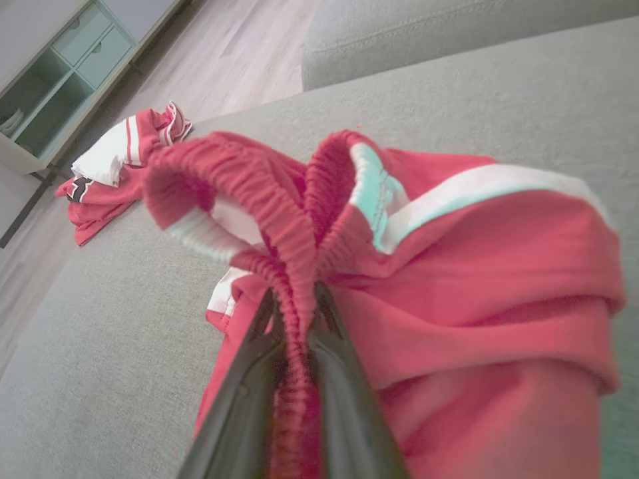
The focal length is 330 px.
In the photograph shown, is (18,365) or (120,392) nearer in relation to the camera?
(120,392)

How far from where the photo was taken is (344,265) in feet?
0.348

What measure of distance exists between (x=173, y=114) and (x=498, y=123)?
1.342 feet

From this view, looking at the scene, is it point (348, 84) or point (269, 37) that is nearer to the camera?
point (348, 84)

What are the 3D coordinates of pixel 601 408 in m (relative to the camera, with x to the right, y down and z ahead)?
(0.100, 0.060, 0.115)

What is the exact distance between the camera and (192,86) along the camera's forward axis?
5.440 ft

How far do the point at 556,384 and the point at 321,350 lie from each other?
2.88 inches

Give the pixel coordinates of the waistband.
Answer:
(293, 219)

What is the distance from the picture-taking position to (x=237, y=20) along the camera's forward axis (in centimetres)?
190.0

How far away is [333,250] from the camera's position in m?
0.100

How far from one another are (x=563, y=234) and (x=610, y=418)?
0.069 metres

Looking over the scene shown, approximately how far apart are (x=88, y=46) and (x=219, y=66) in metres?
0.895

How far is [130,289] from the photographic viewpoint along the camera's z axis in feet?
0.954

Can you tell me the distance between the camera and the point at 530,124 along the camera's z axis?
19.9 cm

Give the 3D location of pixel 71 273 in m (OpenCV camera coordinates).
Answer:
(-0.314, 0.042, 0.386)

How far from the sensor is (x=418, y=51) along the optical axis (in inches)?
16.66

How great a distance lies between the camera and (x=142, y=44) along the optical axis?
82.92 inches

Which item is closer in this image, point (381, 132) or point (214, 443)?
point (214, 443)
